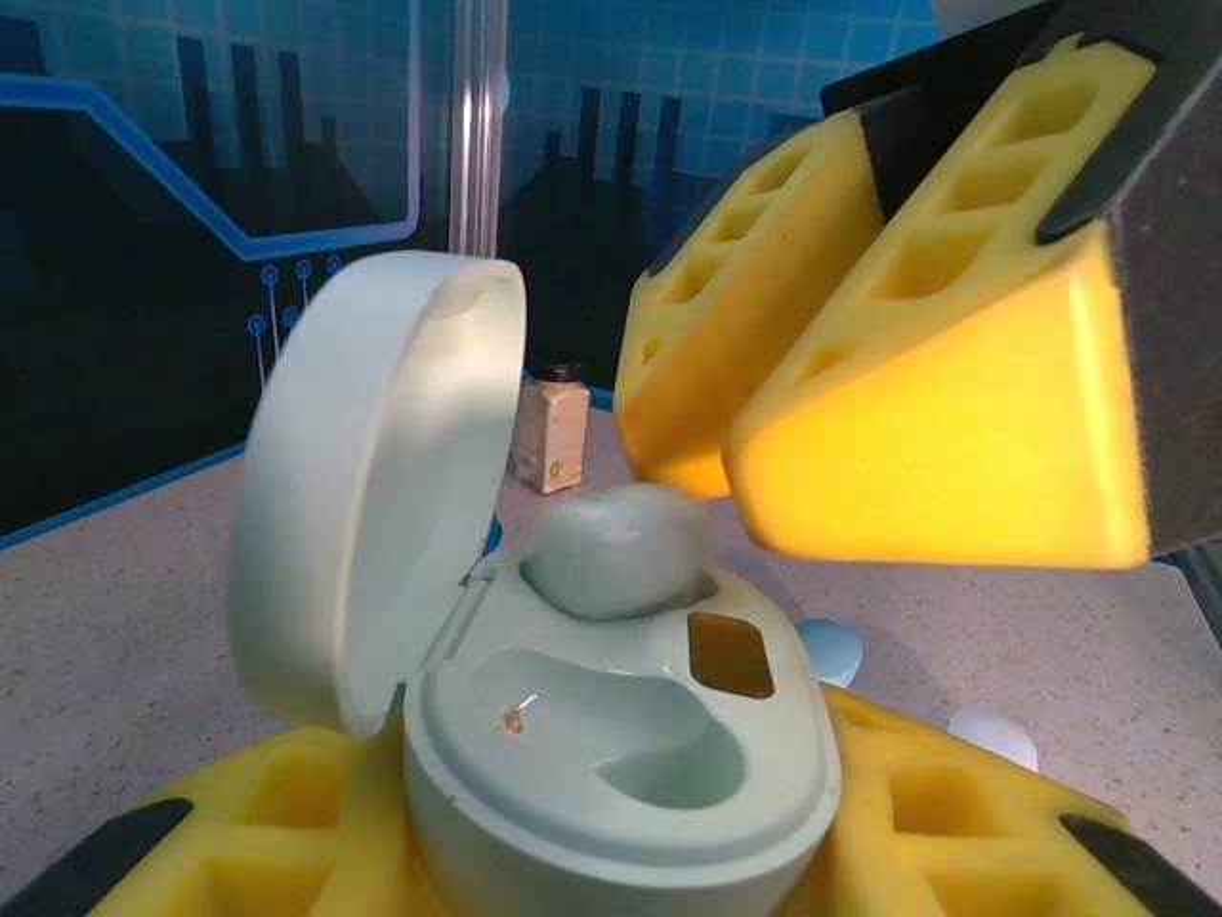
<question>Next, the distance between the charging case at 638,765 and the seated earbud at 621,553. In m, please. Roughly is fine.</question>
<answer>0.02</answer>
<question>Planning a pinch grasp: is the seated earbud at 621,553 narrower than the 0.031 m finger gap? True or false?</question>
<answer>True.</answer>
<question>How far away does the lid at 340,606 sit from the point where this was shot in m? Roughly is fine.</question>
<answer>0.05</answer>
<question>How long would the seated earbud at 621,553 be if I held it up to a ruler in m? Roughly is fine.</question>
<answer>0.02</answer>
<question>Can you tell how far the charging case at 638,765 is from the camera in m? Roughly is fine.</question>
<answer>0.07</answer>
